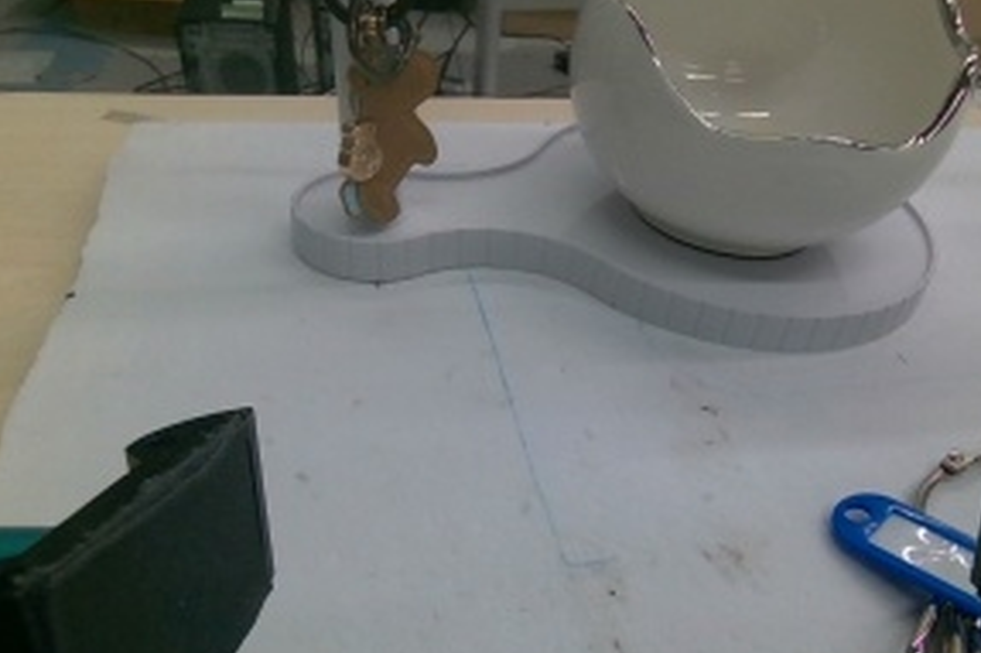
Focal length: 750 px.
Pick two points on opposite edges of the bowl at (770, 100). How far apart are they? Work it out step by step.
True size: about 11.8 cm
Edge pixels: (579, 123), (958, 123)
Apparent size = 958 - 579 = 379 px
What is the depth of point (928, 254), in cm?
29.4
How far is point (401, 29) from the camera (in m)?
0.22
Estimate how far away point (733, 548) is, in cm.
19.2
